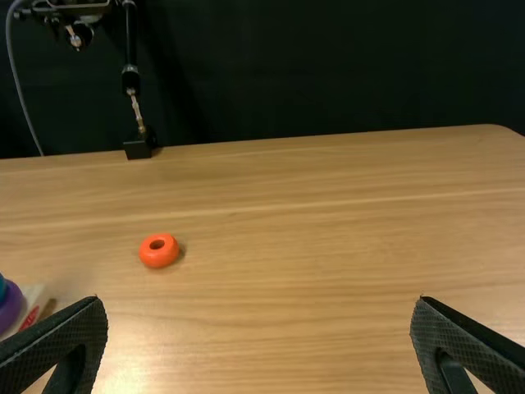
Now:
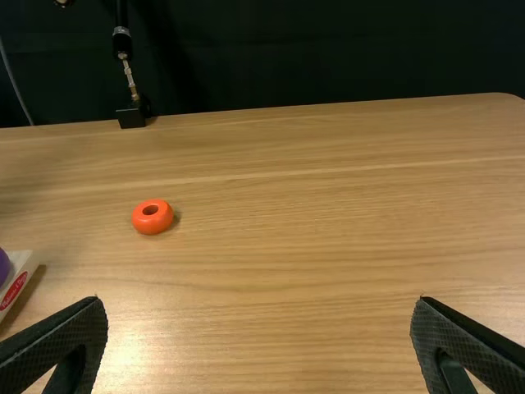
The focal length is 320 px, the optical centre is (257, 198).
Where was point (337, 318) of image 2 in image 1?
[337, 354]
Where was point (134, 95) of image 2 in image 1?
[140, 128]
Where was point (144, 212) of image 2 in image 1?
[151, 246]
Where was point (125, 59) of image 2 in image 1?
[133, 95]
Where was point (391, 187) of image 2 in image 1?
[388, 221]
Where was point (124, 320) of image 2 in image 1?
[131, 355]
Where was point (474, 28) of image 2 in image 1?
[464, 64]
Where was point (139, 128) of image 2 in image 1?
[146, 159]
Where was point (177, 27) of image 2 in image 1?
[183, 64]
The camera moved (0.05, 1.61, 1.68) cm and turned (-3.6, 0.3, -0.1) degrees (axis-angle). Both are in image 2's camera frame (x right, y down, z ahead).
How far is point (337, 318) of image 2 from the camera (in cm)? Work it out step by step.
In image 1: (337, 354)
Lens distortion: small
Corrected for the turn = (337, 354) rotated by (3.6, -0.3, 0.1) degrees = (333, 330)
Parallax in y = 330 - 318 = 12 px
Pixels from centre = 330 - 198 = 132 px
Depth = (focal length * move down - pixels from centre * move ahead) / parallax = (320 * 1.61 - 132 * 1.68) / 12 = (515.2 - 221.76) / 12 = 293.44 / 12 = 24.5 cm
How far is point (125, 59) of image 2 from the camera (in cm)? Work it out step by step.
In image 1: (133, 95)
Lens distortion: small
Corrected for the turn = (133, 95) rotated by (3.6, -0.3, 0.1) degrees = (128, 72)
Parallax in y = 72 - 59 = 13 px
Pixels from centre = 72 - 198 = -126 px
Depth = (focal length * move down - pixels from centre * move ahead) / parallax = (320 * 1.61 - (-126) * 1.68) / 13 = (515.2 - (-211.68)) / 13 = 726.88 / 13 = 55.9 cm
